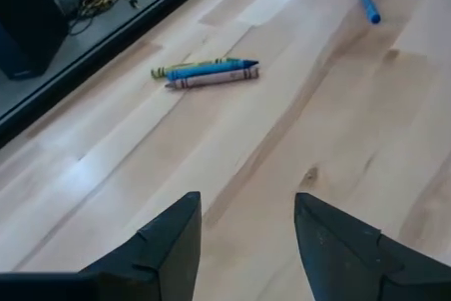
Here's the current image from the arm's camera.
Tap the central blue crayon at (234, 65) on its side nearest the yellow-green crayon at (158, 72). Does it scoot left or right as the camera sees it? Format: JSON
=> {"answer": "right"}
If a card slides sideways across the lens and the yellow-green crayon at (158, 72) is still visible after the central blue crayon at (234, 65) is hidden, which side did the card come from, right or left? Format: JSON
=> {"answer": "right"}
